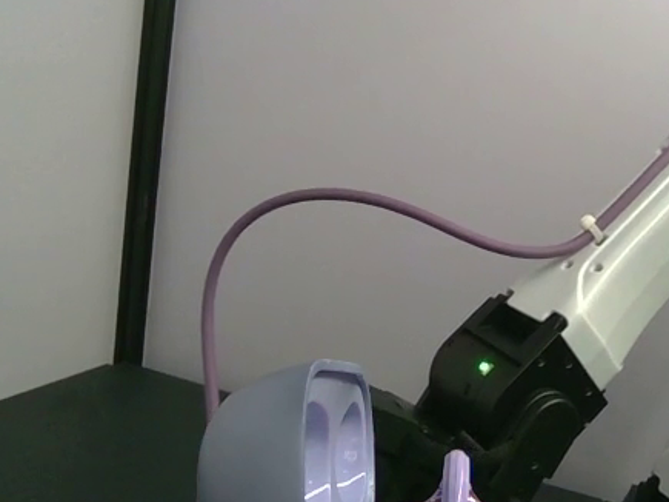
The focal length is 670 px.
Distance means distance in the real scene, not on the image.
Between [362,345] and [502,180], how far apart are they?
11.09 inches

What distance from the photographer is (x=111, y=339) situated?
1029mm

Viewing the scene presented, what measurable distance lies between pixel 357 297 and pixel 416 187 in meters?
0.164

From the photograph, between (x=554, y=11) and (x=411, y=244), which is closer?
(x=554, y=11)

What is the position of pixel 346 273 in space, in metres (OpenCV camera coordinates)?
(0.018, 0.029, 0.884)

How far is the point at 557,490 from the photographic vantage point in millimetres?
736

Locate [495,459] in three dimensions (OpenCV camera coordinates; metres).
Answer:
(0.074, 0.096, 0.300)

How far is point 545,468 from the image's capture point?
1.009 feet

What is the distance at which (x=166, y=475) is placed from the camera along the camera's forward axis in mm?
706

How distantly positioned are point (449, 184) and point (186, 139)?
39.1cm

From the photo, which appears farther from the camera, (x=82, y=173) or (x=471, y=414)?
(x=82, y=173)

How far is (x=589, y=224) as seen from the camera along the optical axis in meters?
0.350

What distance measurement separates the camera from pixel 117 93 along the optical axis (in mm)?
947

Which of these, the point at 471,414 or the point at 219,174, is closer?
the point at 471,414

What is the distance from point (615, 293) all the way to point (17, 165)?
0.727 metres

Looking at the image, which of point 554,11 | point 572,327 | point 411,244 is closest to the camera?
point 572,327

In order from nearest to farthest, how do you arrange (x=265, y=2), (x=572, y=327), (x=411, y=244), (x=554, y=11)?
1. (x=572, y=327)
2. (x=554, y=11)
3. (x=411, y=244)
4. (x=265, y=2)

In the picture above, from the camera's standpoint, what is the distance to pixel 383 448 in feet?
1.007

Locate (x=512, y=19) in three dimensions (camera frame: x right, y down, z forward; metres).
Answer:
(0.209, -0.272, 0.759)

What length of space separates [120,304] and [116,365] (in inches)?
3.49

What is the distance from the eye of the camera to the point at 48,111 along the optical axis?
85.9cm

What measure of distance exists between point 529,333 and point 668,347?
484mm

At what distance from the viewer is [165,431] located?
80.3cm
